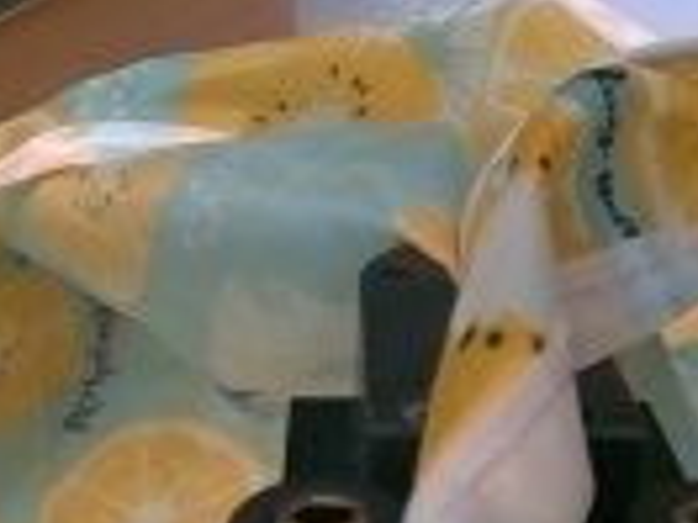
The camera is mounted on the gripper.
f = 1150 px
* **sensor-to-point [219, 309] distance (cm):** 16
* **depth order point [552, 176] vs point [155, 155] - farther:** point [155, 155]
* **range point [552, 176] to point [219, 309] (cm):** 8
* **depth of point [425, 493] (cm):** 7
* **d(point [155, 155], point [642, 139]) (cm):** 8
* **estimated depth of point [642, 472] (cm):** 8
